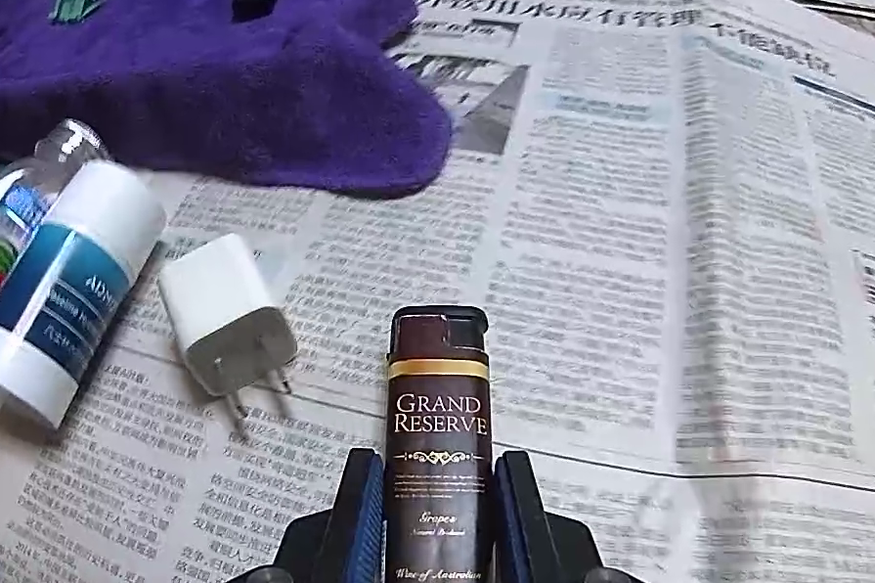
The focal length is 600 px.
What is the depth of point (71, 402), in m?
0.15
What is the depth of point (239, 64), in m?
0.18
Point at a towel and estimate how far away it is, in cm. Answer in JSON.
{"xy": [298, 92], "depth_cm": 17.9}
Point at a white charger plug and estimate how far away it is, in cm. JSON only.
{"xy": [233, 331], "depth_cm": 13.7}
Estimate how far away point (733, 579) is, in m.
0.11
